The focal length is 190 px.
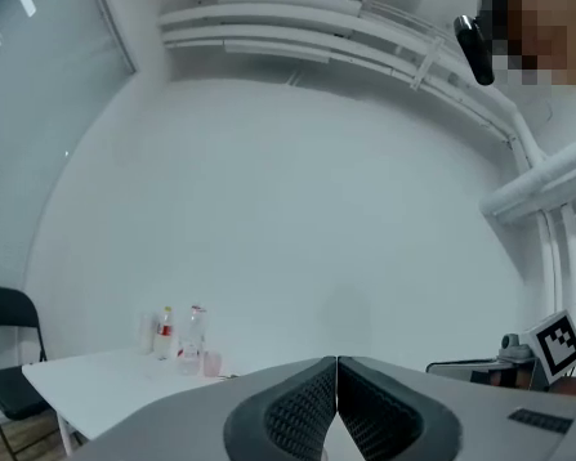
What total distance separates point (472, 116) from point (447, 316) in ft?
5.149

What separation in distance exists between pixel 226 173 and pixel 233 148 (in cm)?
18.1

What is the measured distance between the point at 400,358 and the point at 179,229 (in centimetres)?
129.8

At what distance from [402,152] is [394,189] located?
13.83 inches

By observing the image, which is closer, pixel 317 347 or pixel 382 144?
pixel 317 347

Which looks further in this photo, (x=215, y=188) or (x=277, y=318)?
(x=215, y=188)

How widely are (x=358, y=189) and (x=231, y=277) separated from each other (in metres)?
0.813

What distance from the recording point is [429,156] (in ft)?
3.832

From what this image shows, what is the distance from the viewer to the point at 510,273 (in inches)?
32.53

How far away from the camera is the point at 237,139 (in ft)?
3.928

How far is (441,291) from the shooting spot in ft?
2.705

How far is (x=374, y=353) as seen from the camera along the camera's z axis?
0.741 metres

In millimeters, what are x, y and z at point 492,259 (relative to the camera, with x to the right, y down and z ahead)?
(1403, 150, 874)

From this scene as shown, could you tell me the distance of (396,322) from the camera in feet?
2.579

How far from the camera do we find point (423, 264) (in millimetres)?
885

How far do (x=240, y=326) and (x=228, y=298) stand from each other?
0.455 feet

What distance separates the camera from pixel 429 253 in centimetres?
90.8

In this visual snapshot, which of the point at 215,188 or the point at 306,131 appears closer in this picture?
the point at 215,188

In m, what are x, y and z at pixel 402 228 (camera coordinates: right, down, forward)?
(0.632, -0.027, 0.964)

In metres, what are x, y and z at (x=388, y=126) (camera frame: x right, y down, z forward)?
(0.698, -0.800, 1.257)

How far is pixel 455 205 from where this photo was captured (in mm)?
1023
